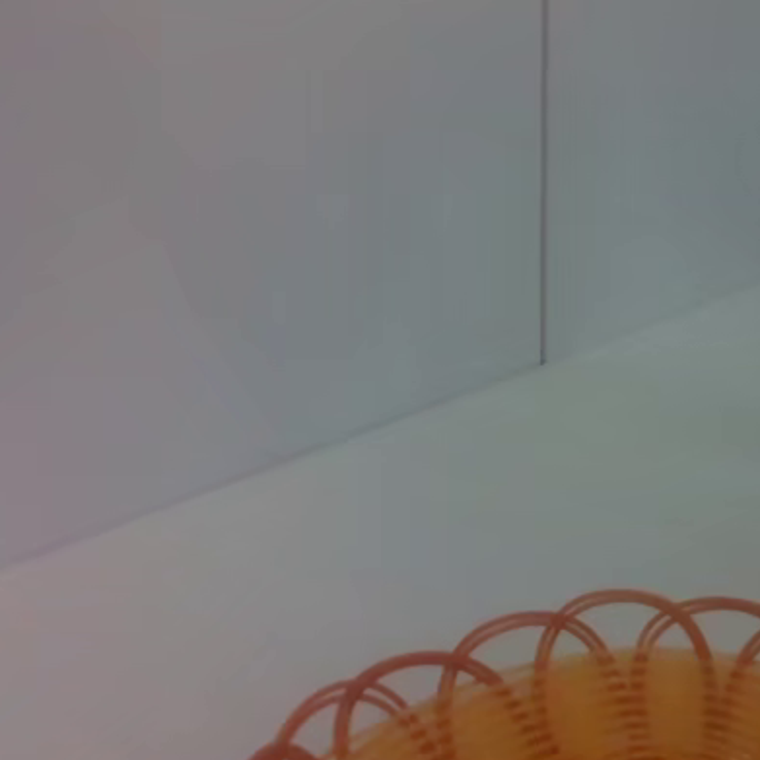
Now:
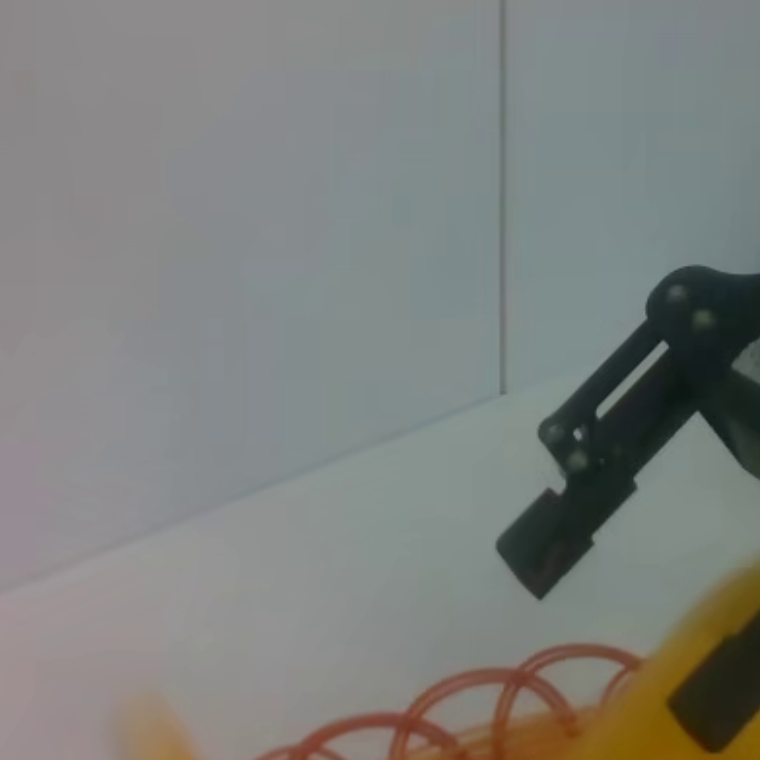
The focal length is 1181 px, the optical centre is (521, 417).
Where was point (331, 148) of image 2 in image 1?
[376, 122]
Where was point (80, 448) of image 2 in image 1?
[140, 411]
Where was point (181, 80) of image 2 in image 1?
[234, 57]
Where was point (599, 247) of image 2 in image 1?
[638, 220]
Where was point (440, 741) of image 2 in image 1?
[485, 678]
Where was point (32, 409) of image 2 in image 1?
[94, 374]
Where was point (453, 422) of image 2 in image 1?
[495, 391]
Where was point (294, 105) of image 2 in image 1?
[341, 81]
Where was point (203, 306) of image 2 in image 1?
[254, 276]
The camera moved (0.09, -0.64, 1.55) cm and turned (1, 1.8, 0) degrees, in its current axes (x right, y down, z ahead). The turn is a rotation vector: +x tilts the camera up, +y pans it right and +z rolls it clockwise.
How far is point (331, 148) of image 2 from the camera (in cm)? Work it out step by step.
Same point in image 1: (376, 122)
Lens distortion: small
Without the rotation = (376, 122) rotated by (-1, -1.8, 0) degrees = (339, 143)
Shift in x = 339 − 331 = 8 px, too small to triangulate
Estimated depth ≈ 54.1 cm
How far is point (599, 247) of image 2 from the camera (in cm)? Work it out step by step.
Same point in image 1: (638, 220)
Lens distortion: small
Without the rotation = (638, 220) rotated by (-1, -1.8, 0) degrees = (600, 242)
Shift in y = 242 − 247 = -5 px, too small to triangulate
Estimated depth ≈ 73.9 cm
